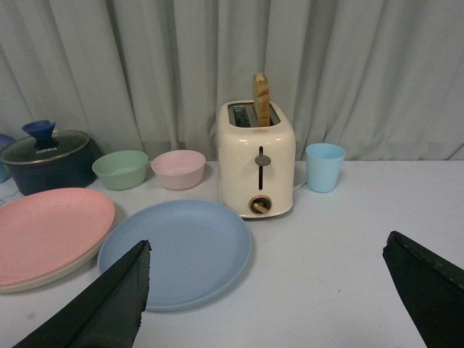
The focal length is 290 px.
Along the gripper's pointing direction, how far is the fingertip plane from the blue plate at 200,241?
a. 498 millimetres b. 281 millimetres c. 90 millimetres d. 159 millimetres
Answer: b
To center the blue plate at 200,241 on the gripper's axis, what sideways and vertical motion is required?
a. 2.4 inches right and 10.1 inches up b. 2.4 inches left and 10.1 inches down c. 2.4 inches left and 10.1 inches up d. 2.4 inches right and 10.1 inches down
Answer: b
